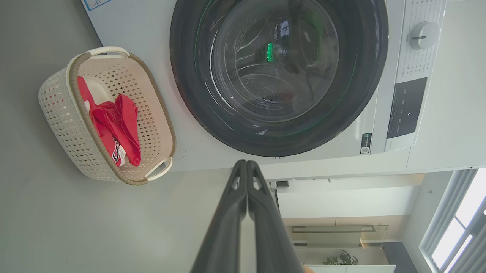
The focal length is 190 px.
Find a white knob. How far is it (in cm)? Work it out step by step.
Position in the image: (425, 35)
Edges: (424, 49), (425, 21)
Size in the image = √((425 - 424)² + (49 - 21)²) = 28 px
Real size ≈ 5.9 cm
Distance from the camera = focal length · real size / size in the image = 190 · 5.9 / 28 = 40.0 cm
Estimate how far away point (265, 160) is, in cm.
58.8
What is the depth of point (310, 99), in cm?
48.3
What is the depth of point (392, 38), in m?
0.41
